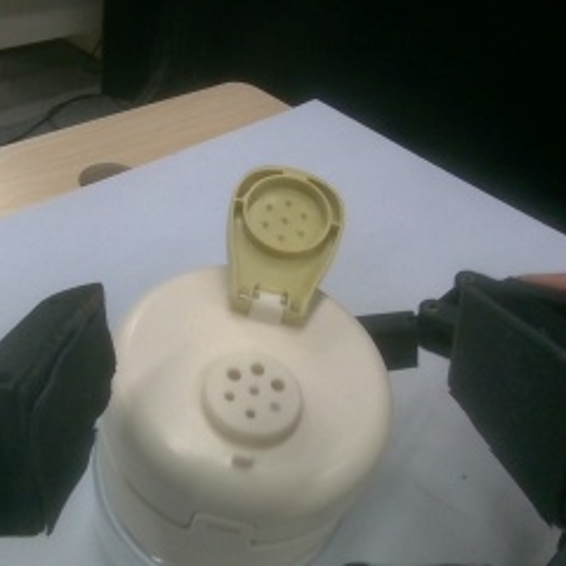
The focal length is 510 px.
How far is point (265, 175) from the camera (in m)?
0.149
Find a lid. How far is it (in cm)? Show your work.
Position in the image: (286, 220)
Edges: (286, 168), (286, 321)
Apparent size = 321 - 168 = 153 px
Actual size ~ 4.5 cm
Distance from the camera = focal length * actual size / apparent size = 510 * 4.5 / 153 = 15.0 cm
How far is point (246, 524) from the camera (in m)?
0.113
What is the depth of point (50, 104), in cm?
169.4
